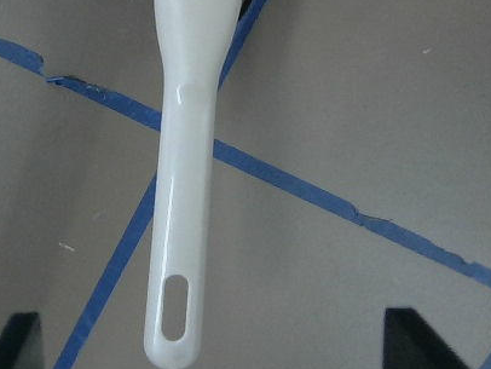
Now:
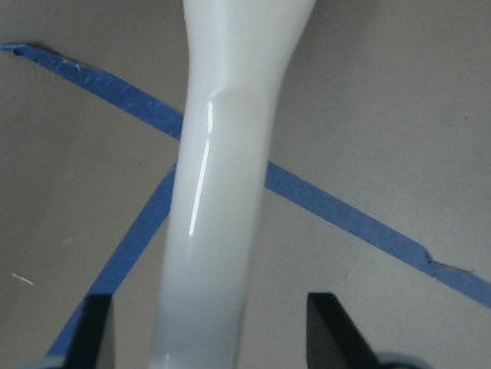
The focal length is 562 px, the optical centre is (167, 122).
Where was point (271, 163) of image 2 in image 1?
[234, 148]
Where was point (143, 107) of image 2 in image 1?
[143, 114]
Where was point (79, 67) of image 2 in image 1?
[98, 90]
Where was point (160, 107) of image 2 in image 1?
[153, 113]
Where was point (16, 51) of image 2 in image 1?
[57, 82]
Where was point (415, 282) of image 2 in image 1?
[349, 231]
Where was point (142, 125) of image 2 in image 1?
[143, 127]
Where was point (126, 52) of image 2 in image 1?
[129, 78]
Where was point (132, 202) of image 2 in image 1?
[140, 183]
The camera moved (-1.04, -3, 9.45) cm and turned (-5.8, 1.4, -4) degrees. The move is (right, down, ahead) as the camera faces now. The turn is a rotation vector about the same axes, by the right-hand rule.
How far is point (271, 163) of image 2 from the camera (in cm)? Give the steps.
Match in image 1: (234, 148)
Lens distortion: small
Corrected for the turn = (234, 148) rotated by (5.8, -1.4, 4) degrees = (220, 95)
Shift in y = 95 - 163 = -68 px
Pixels from centre = 95 - 122 = -27 px
Depth = (focal length * move down - pixels from centre * move ahead) / shift = (562 * (-3) - (-27) * 9.45) / (-68) = (-1686 - (-255.15)) / (-68) = -1430.85 / (-68) = 21.0 cm
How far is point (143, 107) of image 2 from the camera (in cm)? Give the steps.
Match in image 1: (143, 114)
Lens distortion: small
Corrected for the turn = (143, 114) rotated by (5.8, -1.4, 4) degrees = (132, 55)
Shift in y = 55 - 107 = -52 px
Pixels from centre = 55 - 122 = -67 px
Depth = (focal length * move down - pixels from centre * move ahead) / shift = (562 * (-3) - (-67) * 9.45) / (-52) = (-1686 - (-633.15)) / (-52) = -1052.85 / (-52) = 20.2 cm
